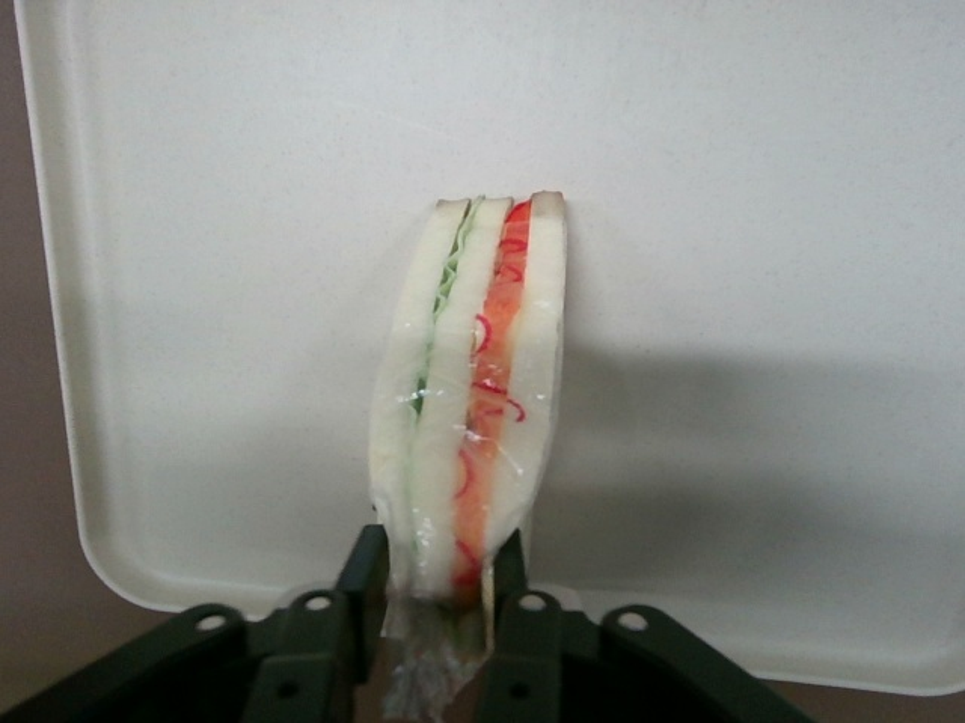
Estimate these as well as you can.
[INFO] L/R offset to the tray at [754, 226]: Right 10.6 cm.
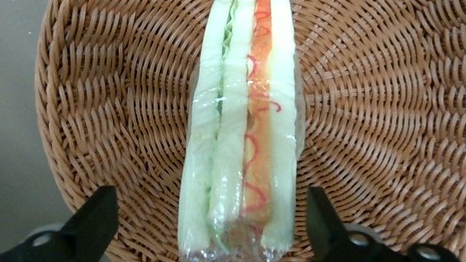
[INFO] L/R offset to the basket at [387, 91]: Right 11.2 cm.
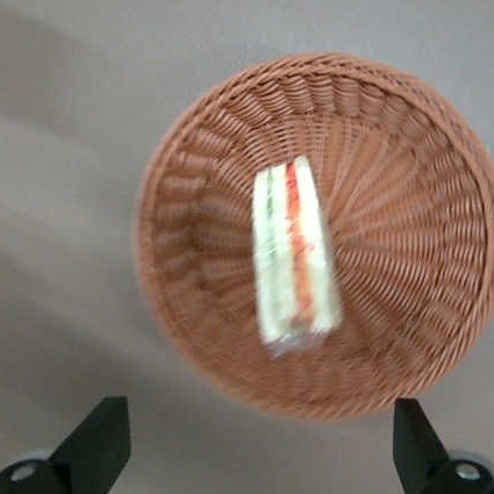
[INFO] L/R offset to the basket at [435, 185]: Right 12.8 cm.
